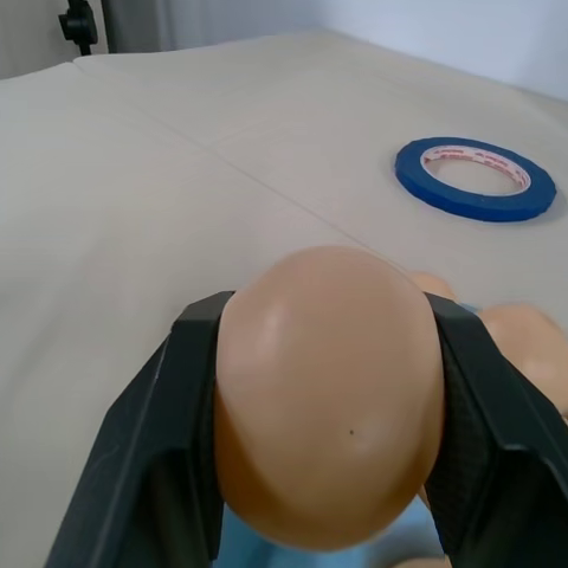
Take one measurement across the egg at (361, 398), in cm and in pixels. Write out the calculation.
True span ≈ 3.2 cm
Opposite edges: (214, 398), (443, 398)
Apparent span = 443 − 214 = 229 px
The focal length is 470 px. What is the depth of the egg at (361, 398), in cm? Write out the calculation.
Depth = focal length × true span ÷ apparent span = 470 × 3.2 ÷ 229 = 6.6 cm
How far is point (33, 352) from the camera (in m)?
0.21
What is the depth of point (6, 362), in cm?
20.2
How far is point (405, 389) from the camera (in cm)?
6.4
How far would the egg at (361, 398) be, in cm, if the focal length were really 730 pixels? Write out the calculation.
Depth = focal length × true span ÷ apparent span = 730 × 3.2 ÷ 229 = 10.2 cm
